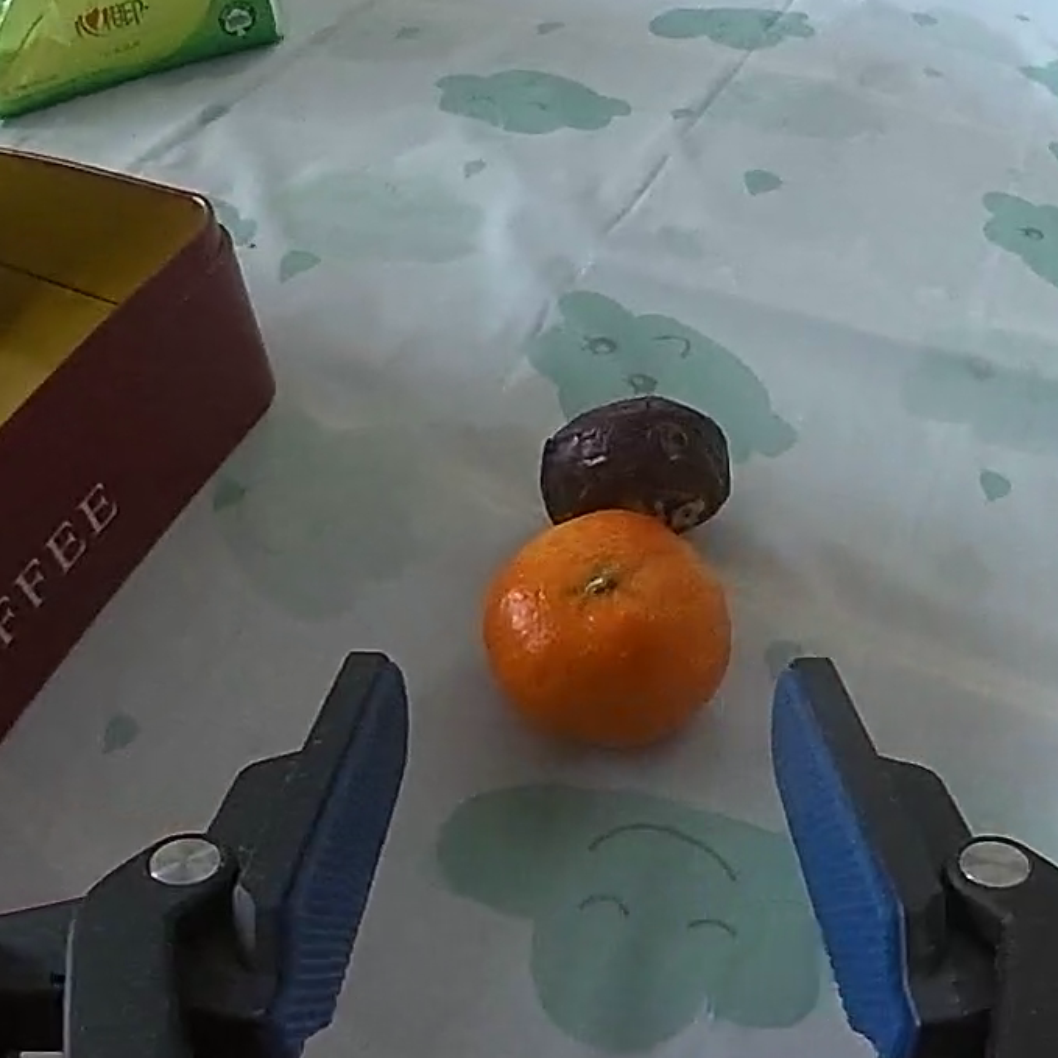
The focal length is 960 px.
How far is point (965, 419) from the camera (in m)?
0.213
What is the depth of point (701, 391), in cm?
22.1
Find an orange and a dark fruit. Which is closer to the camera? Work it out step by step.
Orange: at (600, 622), depth ≈ 14.5 cm
Dark fruit: at (653, 452), depth ≈ 17.1 cm
Depths: 14.5 < 17.1
Answer: orange
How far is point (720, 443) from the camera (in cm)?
17.9
